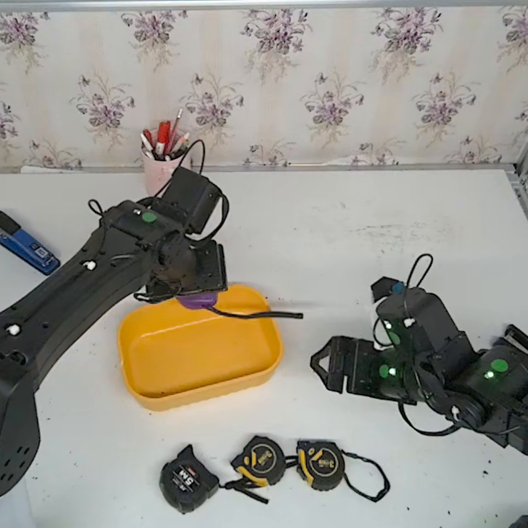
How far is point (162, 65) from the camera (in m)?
1.089
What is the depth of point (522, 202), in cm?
121.0
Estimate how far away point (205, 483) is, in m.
0.804
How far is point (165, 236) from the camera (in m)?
0.612
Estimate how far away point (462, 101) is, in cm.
116.9
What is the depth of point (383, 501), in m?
0.825
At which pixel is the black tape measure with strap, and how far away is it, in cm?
(187, 484), 80.0 cm
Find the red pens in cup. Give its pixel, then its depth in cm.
(166, 145), 114.0 cm
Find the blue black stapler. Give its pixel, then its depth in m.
(7, 232), 1.068 m
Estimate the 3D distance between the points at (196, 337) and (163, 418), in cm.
14.4
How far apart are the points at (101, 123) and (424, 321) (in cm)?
79.7
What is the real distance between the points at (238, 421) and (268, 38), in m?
0.653
